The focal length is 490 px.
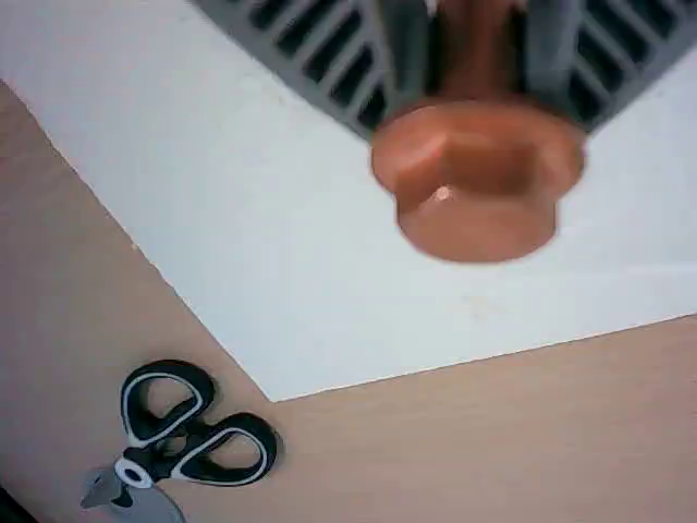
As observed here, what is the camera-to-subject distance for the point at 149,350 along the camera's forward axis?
269mm

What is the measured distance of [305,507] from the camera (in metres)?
0.278

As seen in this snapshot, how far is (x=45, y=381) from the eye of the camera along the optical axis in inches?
11.06

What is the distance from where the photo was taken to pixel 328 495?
0.280 meters

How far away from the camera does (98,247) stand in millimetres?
248

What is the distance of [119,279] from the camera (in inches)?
9.97

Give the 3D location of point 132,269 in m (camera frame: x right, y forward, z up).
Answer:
(-0.109, 0.249, -0.004)

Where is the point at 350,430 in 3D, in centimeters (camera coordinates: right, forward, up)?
(0.1, 26.5, -9.1)

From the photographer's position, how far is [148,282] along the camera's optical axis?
250mm

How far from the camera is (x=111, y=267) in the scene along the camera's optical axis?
25.1 centimetres
